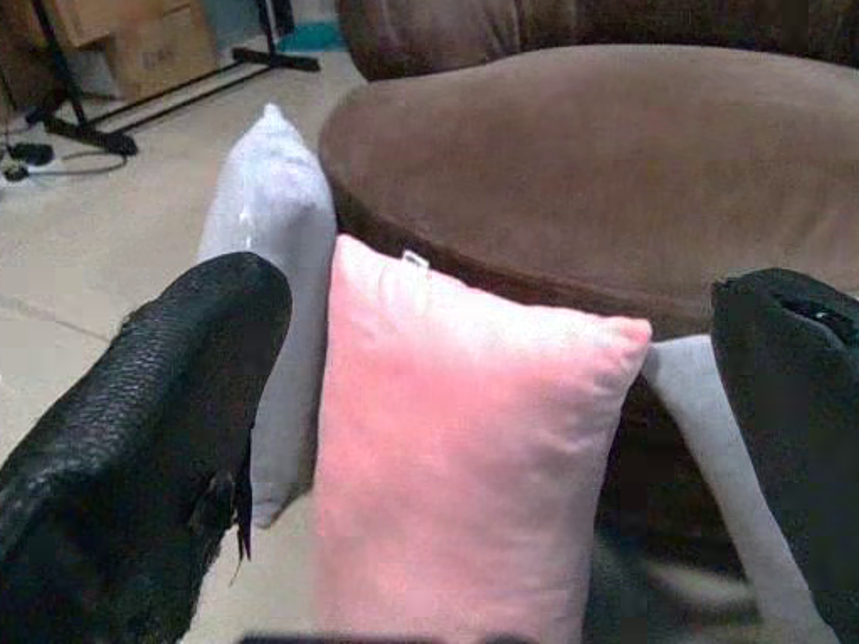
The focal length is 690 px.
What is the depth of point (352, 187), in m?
0.676
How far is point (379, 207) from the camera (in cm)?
64.2
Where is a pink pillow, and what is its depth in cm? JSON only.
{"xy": [471, 407], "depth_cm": 48.7}
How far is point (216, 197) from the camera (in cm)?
71.8
